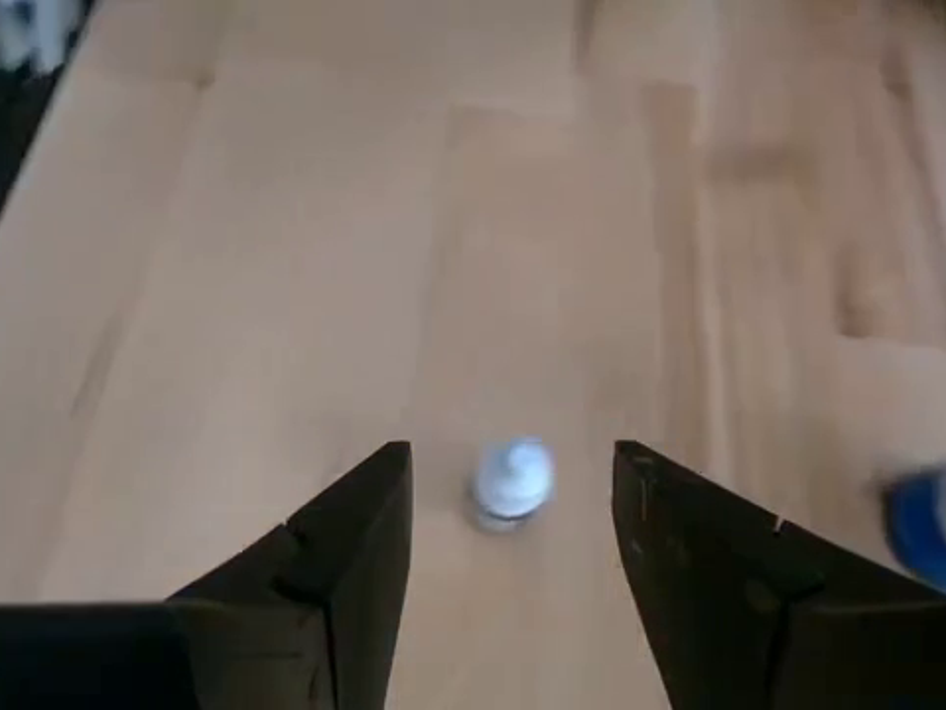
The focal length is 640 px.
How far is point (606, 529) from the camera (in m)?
0.174
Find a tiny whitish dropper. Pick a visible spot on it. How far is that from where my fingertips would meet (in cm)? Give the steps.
Where the fingertips would meet: at (518, 464), depth: about 10.9 cm
Tiny whitish dropper: at (511, 480), depth: about 13.7 cm
Forward = object depth - fingertip depth = 13.7 - 10.9 = 2.8 cm
Right of the fingertips: about 0.1 cm
Down from the fingertips: about 0.8 cm
Distance = sqrt(forward^2 + right^2 + down^2) = sqrt(2.8^2 + 0.1^2 + 0.8^2) = 2.9 cm
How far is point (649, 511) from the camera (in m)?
0.087
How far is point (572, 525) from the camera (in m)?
0.174
